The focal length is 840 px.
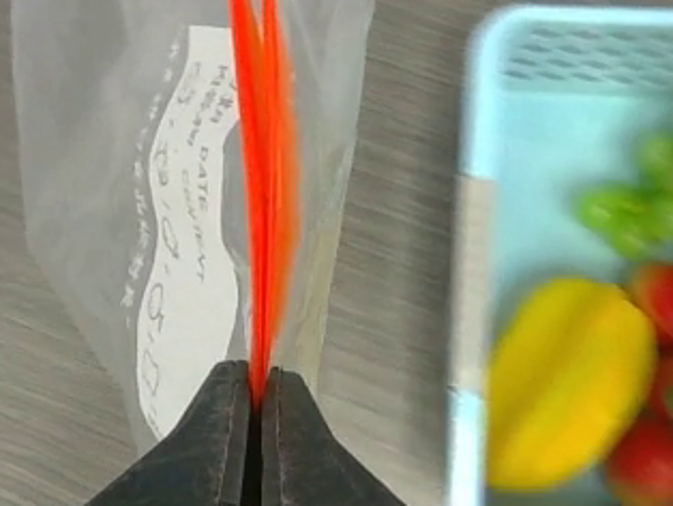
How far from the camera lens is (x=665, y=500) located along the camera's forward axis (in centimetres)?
35.6

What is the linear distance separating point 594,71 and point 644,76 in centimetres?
2.1

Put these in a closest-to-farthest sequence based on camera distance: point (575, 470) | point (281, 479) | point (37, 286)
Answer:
point (281, 479)
point (575, 470)
point (37, 286)

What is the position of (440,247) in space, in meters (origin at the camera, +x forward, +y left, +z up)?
(0.398, -0.047, 0.002)

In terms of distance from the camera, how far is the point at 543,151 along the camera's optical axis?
15.67 inches

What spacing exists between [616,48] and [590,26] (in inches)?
0.99

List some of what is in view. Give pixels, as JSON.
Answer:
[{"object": "clear bag", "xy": [112, 91]}]

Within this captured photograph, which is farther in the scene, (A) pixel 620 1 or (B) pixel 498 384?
(A) pixel 620 1

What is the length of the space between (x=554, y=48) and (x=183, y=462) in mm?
291

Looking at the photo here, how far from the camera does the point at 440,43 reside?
40.6cm

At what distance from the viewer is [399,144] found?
0.402m

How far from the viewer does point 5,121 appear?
39.8cm

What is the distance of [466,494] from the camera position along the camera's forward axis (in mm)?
306

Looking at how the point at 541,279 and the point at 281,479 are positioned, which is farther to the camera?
the point at 541,279

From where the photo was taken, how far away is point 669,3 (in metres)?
0.411

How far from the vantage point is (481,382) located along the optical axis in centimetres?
31.0

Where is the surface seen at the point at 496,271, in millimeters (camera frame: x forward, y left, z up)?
(393, -72, -9)

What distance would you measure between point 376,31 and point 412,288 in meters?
0.123
